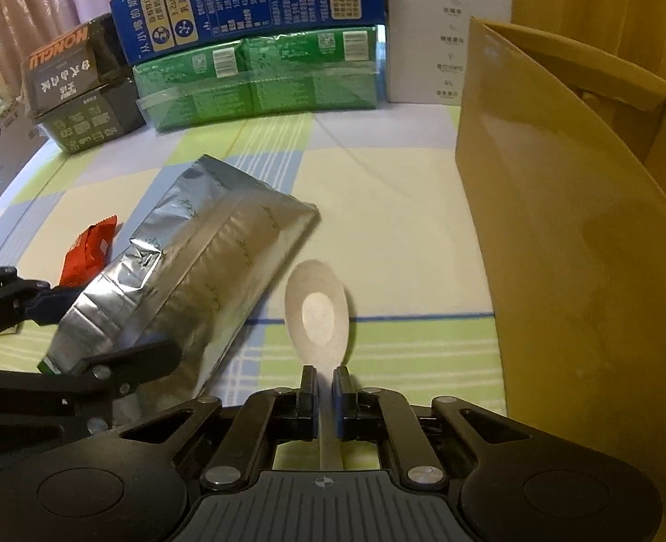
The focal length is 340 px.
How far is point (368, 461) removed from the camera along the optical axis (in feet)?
0.425

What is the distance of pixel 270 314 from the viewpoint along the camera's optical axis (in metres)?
0.194

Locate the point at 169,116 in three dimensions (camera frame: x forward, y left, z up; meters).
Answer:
(0.339, 0.186, 0.182)

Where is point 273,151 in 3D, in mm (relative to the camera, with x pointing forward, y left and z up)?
(303, 54, 111)

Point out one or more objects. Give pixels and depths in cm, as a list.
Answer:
- checked tablecloth [408,231]: 22.8 cm
- open cardboard box [569,231]: 9.8 cm
- pale spoon [318,314]: 18.0 cm

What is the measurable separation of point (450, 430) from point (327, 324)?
0.107 m

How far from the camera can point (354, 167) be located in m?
0.277

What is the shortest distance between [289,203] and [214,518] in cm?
19.3

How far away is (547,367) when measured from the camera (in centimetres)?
11.1

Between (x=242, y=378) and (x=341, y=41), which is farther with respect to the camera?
(x=341, y=41)

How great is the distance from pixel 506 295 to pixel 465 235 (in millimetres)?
69

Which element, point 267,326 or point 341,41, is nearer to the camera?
point 267,326

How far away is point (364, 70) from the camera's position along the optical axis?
0.303 metres

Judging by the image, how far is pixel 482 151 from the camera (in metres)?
0.198

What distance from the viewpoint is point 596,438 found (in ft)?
0.229

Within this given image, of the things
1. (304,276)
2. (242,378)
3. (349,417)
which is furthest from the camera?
(304,276)

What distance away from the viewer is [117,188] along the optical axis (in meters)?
0.299

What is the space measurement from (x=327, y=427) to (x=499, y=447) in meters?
0.082
